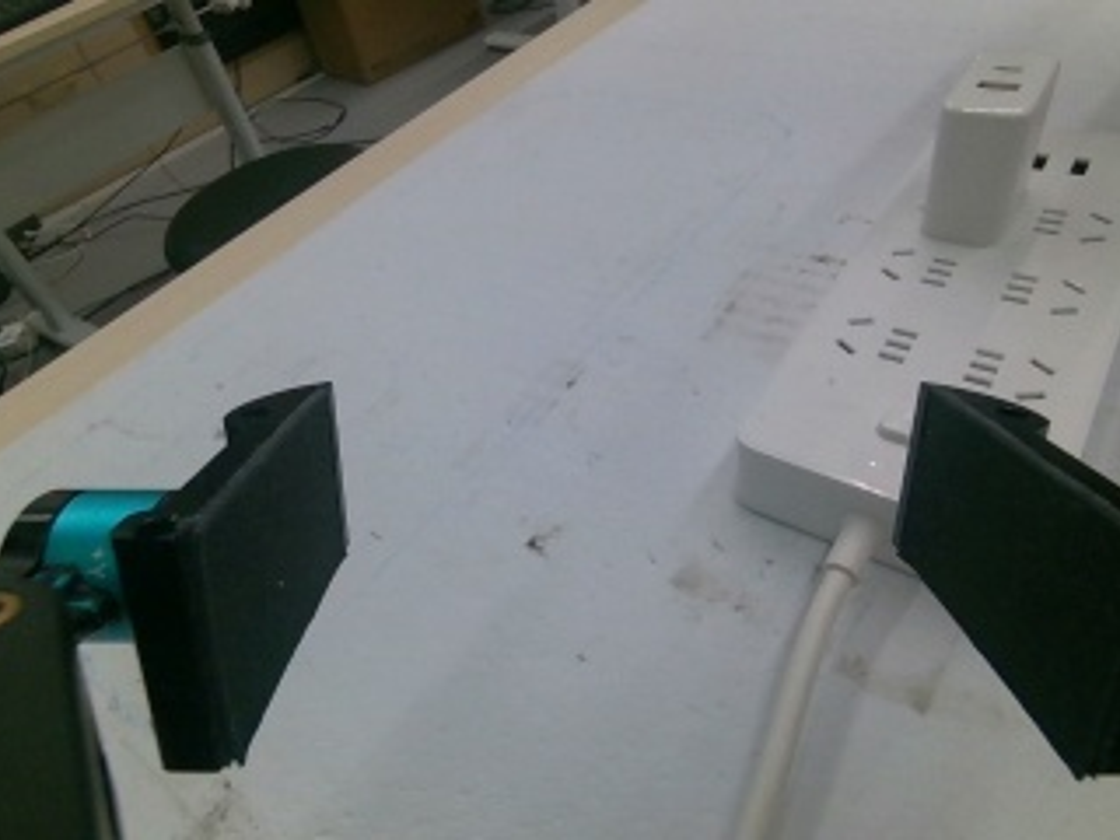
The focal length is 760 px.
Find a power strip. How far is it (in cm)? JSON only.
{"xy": [992, 320], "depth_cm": 24.2}
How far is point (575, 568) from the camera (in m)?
0.241
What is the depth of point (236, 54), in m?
2.355
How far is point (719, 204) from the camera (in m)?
0.371
